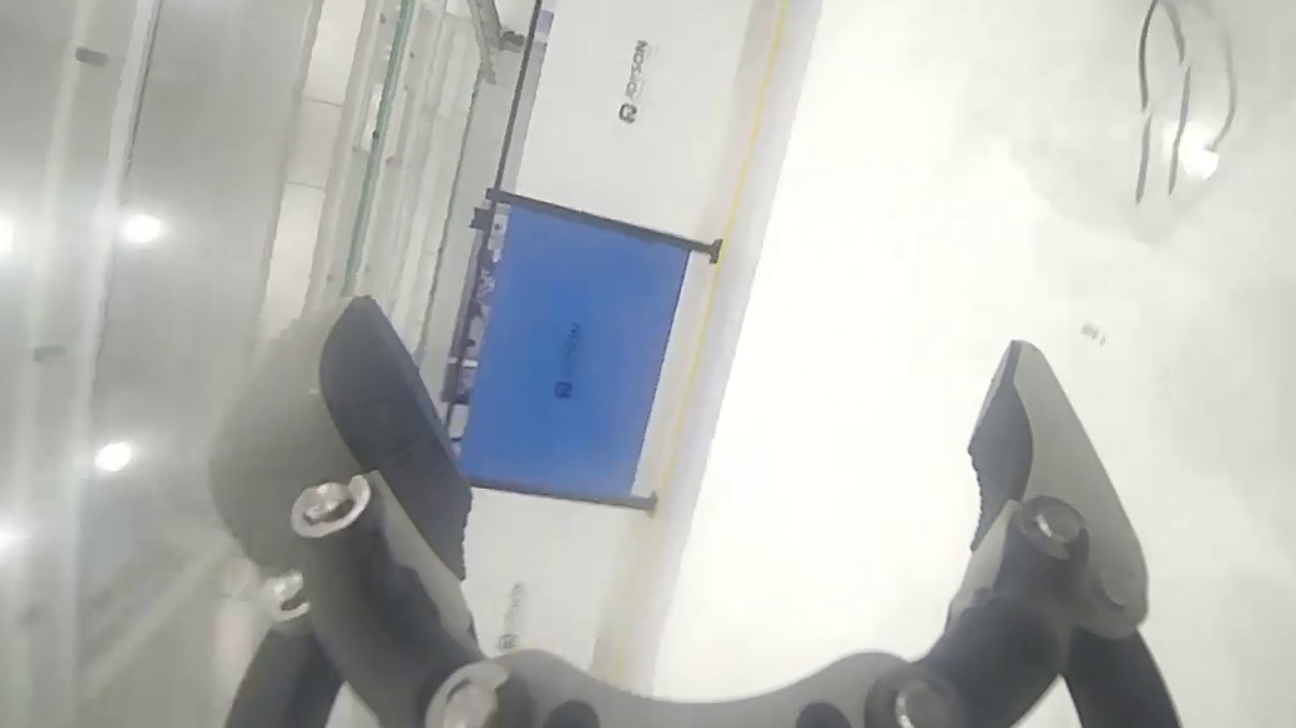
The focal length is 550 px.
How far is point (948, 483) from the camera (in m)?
0.274
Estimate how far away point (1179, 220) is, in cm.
19.5
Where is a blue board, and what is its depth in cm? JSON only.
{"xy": [584, 298], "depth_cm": 273.5}
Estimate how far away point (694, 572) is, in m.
0.580
